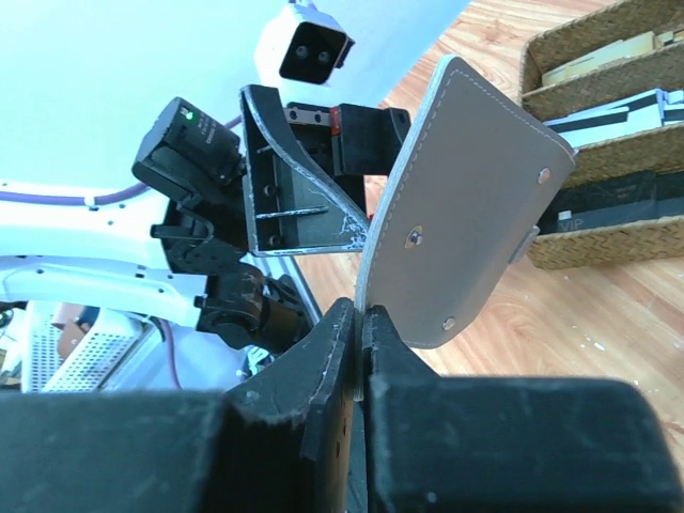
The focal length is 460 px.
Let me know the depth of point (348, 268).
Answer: 61 cm
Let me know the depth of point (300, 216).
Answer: 27 cm
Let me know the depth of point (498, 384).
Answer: 3 cm
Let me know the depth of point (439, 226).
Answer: 15 cm
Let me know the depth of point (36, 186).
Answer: 42 cm
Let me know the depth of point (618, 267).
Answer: 37 cm
